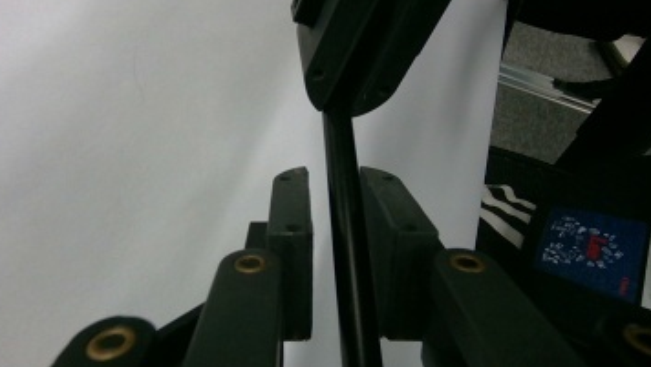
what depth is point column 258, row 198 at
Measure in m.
0.159 m

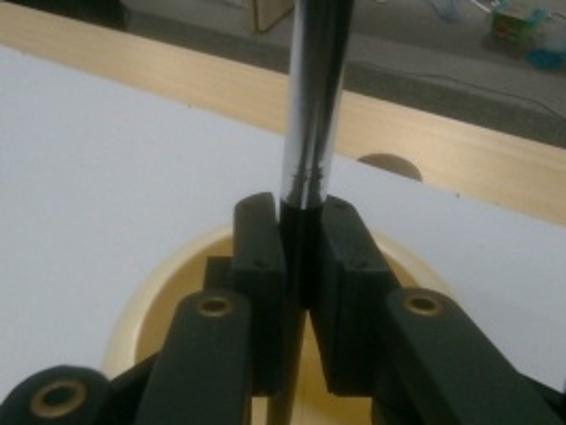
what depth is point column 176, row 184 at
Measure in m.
0.300 m

